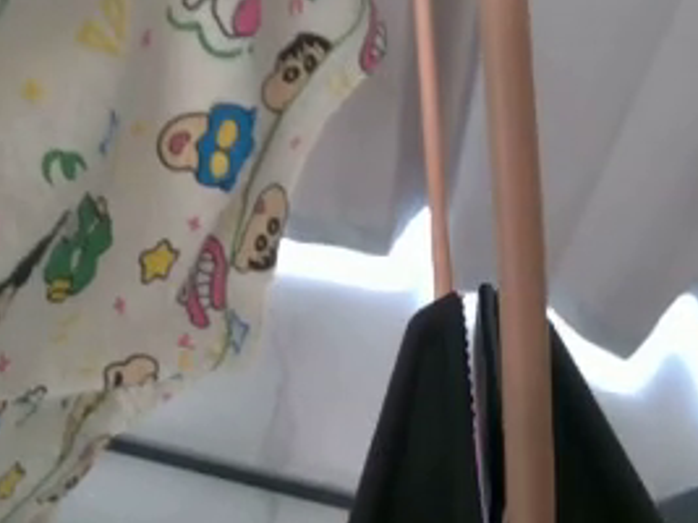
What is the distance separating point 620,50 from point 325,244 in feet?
1.755

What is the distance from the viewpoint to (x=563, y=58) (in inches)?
31.35

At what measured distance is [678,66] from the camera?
30.79 inches

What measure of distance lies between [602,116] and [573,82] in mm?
57

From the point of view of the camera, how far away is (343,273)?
3.906 ft

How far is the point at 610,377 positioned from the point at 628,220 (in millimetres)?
247

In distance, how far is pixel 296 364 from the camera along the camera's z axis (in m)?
1.152

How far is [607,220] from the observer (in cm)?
99.9

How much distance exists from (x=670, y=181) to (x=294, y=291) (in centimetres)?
52.2

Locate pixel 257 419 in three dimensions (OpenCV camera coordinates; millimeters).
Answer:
(-121, 212, 1127)

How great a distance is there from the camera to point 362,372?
114.6 cm

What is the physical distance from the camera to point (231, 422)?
1126 mm

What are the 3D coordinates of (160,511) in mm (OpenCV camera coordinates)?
(-243, 324, 1083)

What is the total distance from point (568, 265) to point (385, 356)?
0.274 metres

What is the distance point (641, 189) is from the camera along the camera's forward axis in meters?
0.949

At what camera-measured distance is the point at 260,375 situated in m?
1.141

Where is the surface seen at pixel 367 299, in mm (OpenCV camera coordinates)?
(28, 53, 1177)
